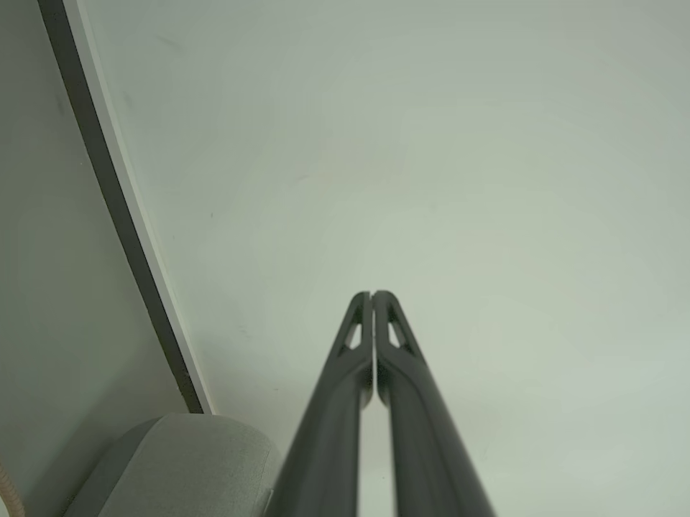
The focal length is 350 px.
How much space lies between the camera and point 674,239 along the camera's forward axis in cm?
61.1

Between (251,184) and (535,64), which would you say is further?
(251,184)

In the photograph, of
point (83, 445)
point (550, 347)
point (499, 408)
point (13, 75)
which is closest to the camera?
point (13, 75)

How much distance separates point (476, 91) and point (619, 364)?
71.5 centimetres

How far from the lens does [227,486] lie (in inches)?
21.74

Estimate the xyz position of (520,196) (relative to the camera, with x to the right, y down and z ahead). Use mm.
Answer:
(309, -110, 605)

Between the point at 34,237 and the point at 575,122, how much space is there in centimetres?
85.2

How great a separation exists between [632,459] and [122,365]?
1378 mm

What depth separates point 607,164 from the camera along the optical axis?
22.24 inches

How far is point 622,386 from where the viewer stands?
0.802 metres

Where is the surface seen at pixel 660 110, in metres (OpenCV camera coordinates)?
(0.499, -0.236, 0.517)

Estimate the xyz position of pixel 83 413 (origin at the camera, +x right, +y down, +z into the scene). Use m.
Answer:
(-0.463, 0.275, 0.614)

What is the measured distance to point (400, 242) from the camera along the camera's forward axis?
669mm

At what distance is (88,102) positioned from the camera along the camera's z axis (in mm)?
585

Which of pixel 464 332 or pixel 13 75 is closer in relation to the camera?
pixel 13 75

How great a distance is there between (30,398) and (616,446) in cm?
135.5

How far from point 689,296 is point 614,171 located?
0.359m

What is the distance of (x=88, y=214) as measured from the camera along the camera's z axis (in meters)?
0.633

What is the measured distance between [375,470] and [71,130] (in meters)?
1.080

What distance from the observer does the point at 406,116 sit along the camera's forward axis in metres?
0.561

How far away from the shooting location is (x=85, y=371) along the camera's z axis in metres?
0.620

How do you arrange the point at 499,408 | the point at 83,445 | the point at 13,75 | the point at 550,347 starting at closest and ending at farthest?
the point at 13,75 < the point at 83,445 < the point at 550,347 < the point at 499,408

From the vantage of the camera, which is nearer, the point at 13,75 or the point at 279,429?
the point at 13,75
